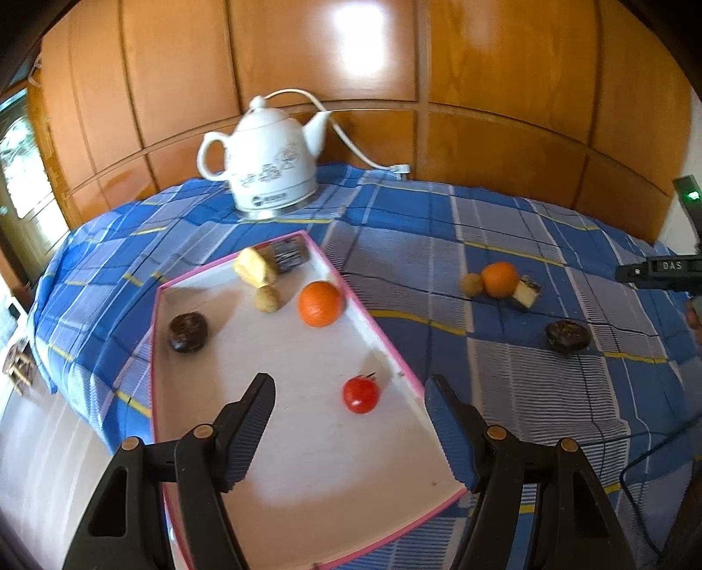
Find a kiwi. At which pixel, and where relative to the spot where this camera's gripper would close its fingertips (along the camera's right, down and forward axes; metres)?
(472,284), offset (0.127, -0.056, 0.124)

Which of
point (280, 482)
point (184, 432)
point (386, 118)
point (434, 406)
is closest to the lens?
point (434, 406)

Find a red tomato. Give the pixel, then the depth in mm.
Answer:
[361, 395], 171 mm

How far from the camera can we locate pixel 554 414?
0.16 metres

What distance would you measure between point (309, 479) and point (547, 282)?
34.2 centimetres

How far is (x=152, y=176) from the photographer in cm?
60.7

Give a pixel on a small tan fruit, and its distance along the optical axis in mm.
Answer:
(268, 299), 245 mm

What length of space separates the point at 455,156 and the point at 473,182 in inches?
2.73

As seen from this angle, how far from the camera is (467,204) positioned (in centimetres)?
41.1

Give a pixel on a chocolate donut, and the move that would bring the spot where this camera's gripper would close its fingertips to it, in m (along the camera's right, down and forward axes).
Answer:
[188,332], offset (-0.147, -0.010, 0.085)

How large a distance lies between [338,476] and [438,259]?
255 millimetres

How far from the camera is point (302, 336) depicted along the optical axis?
0.23 metres

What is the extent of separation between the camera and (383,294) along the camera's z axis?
264 mm

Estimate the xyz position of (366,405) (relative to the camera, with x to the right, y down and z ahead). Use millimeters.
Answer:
(12, 66, 170)

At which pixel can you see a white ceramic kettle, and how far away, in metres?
[268, 167], 0.347 metres

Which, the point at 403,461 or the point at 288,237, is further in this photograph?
the point at 288,237

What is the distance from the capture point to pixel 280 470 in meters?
0.15

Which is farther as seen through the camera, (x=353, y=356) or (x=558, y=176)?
(x=558, y=176)

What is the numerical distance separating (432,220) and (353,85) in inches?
12.52

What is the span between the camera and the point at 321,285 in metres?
0.23

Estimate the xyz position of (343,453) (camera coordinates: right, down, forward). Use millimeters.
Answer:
(-3, 100, 163)

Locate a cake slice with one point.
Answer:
(528, 290)

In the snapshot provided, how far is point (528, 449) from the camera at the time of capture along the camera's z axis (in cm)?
6.3
